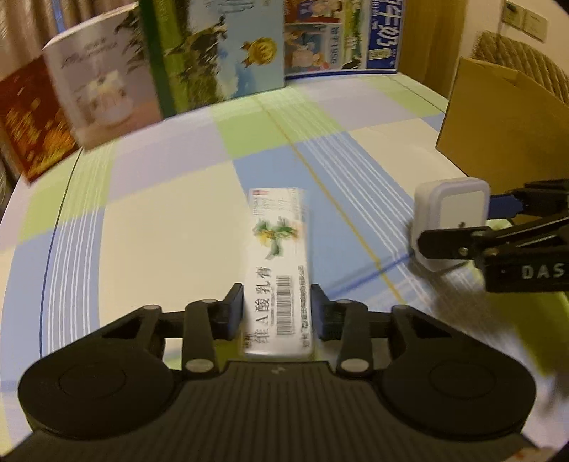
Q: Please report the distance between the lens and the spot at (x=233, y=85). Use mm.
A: It's 356 mm away.
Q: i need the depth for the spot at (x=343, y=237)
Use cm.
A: I'd say 20.6 cm.
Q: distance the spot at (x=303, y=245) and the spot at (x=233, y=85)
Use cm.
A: That's roughly 30.1 cm.
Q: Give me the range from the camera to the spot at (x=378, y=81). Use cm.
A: Estimated at 43.2 cm.
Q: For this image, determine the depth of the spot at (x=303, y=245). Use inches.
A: It's roughly 6.7 in from the lens.
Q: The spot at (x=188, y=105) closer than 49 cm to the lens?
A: yes
